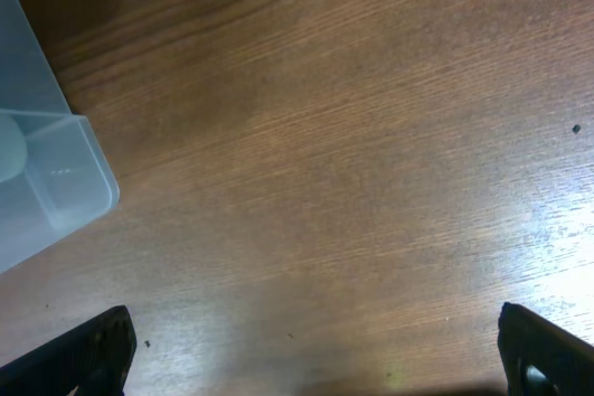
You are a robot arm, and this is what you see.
In the photo, does the container near (34, 178) appear to the left of the hand? (yes/no)
Yes.
What's the distance from my viewpoint to the container near (34, 178)?
29.4 centimeters.
